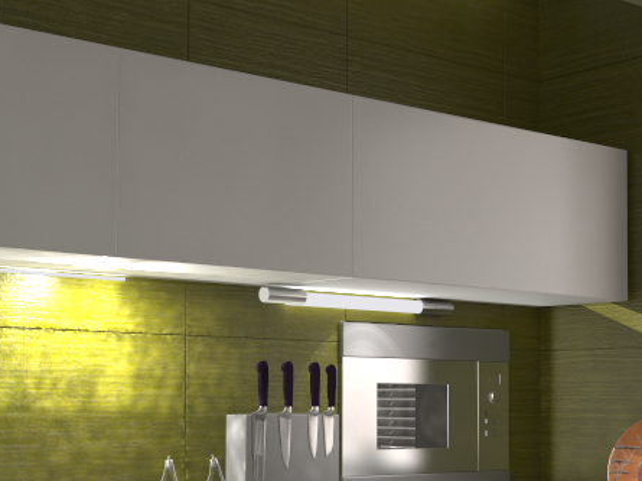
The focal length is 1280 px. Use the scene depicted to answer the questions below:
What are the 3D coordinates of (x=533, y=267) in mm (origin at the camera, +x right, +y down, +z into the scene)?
(561, 75, 3440)

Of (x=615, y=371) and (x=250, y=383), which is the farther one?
(x=615, y=371)

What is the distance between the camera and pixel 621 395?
370cm

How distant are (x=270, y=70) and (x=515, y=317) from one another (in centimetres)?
112

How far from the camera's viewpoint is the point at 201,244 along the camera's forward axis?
8.98 feet

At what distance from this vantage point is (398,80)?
12.0ft

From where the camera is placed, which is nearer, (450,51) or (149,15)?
(149,15)

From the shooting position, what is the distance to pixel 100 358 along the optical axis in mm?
2925

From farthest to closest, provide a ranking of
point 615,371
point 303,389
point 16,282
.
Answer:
point 615,371, point 303,389, point 16,282

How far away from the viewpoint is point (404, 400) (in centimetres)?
353

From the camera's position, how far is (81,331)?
9.52ft

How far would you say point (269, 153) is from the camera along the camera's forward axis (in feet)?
9.46

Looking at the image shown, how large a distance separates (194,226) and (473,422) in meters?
1.33

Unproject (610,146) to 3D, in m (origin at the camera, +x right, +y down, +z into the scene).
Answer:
(0.84, -0.27, 3.82)

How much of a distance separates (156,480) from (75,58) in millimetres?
1026

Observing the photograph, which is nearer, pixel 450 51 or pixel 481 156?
pixel 481 156

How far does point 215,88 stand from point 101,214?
0.41 meters

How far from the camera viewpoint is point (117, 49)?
8.67 feet

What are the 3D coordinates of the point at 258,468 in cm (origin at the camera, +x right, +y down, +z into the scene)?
(-15, 54, 301)

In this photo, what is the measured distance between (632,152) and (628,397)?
2.30 ft

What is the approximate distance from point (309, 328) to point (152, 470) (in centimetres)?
60

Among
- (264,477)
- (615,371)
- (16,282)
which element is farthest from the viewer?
(615,371)

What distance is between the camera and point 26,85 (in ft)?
8.19
